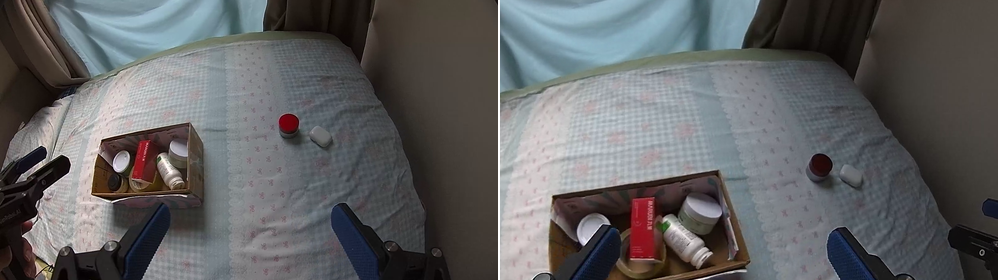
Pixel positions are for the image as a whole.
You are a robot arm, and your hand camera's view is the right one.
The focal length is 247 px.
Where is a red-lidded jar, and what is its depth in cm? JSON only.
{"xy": [819, 167], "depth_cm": 51.4}
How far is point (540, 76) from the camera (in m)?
0.864
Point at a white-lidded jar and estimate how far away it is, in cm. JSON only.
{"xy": [700, 212], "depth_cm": 40.0}
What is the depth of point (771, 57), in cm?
79.7
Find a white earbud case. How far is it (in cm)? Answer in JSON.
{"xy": [851, 174], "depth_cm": 52.8}
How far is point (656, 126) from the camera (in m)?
0.592
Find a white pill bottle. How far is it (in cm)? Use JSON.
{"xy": [685, 239], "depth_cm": 39.4}
